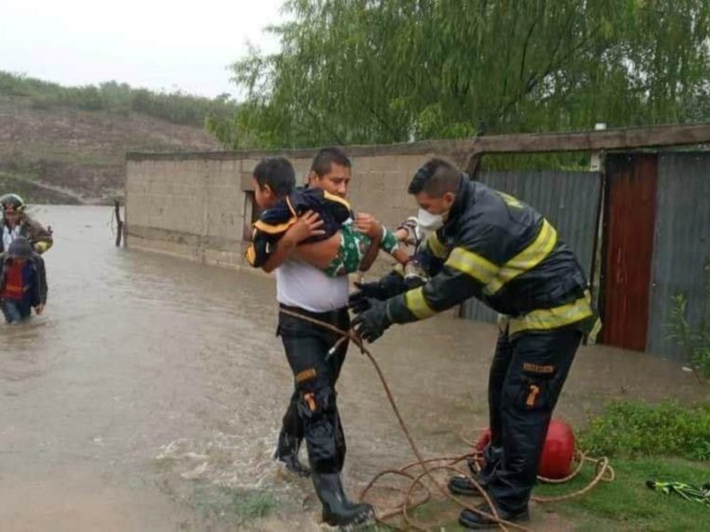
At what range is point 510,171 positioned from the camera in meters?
10.2

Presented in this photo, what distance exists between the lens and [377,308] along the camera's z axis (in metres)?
3.91

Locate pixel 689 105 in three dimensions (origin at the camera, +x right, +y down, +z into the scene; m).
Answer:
(5.95, -2.86, 15.80)

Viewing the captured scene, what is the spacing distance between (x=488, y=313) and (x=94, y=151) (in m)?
39.8

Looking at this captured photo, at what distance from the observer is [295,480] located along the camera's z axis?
15.5ft

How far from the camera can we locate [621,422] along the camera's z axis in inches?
228

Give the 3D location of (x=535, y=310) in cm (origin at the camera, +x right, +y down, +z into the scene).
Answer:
(83, 21, 402)

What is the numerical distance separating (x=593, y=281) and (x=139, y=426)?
17.1 ft

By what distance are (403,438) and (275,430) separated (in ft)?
2.77

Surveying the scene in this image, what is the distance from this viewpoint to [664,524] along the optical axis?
162 inches

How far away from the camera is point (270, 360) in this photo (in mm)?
8190

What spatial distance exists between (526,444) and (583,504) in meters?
0.63

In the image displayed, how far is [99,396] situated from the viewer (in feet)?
21.4

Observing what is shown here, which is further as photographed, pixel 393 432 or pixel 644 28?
pixel 644 28

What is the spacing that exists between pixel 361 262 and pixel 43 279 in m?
6.35

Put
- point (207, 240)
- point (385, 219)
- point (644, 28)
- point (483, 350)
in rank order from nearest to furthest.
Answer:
point (483, 350)
point (385, 219)
point (644, 28)
point (207, 240)

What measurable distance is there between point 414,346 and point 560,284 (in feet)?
17.1

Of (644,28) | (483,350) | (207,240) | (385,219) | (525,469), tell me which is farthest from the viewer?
(207,240)

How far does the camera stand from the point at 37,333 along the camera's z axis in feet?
29.5

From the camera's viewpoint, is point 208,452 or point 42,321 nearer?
point 208,452

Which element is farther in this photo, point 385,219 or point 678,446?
point 385,219

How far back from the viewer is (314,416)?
416 cm

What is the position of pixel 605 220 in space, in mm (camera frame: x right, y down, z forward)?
(2568, -469, 9032)
